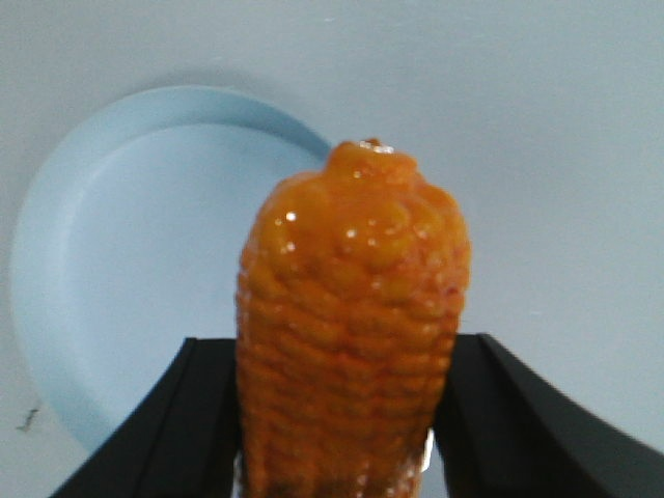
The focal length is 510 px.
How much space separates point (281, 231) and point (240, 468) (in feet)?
0.17

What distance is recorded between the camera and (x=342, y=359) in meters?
0.09

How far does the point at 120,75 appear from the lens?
0.23 metres

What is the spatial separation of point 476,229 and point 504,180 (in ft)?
0.07

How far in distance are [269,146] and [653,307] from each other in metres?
0.17

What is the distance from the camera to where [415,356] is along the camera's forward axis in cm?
8.8

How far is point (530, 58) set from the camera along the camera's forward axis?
0.660 feet

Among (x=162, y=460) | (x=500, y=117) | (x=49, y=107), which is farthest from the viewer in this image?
(x=49, y=107)

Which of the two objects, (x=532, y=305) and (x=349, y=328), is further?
(x=532, y=305)

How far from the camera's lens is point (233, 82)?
0.22 metres

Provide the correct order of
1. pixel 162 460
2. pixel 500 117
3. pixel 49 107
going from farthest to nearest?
pixel 49 107
pixel 500 117
pixel 162 460

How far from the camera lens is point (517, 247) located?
0.675 feet

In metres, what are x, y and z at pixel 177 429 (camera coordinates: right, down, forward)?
(-0.024, 0.031, 0.083)

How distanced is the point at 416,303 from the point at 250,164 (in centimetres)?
15.4

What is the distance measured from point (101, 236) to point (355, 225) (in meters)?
0.19

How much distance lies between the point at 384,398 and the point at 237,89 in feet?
0.56

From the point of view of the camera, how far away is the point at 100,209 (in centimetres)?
23.9

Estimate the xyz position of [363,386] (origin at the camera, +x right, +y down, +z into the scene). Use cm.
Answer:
(0.6, 2.5, 8.7)

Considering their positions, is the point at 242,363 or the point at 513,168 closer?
the point at 242,363

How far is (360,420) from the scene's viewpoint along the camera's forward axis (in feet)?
0.29

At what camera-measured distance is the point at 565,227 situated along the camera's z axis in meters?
0.20

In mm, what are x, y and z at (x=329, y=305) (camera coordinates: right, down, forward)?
(0, 11, 83)

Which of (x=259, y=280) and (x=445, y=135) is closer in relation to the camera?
(x=259, y=280)
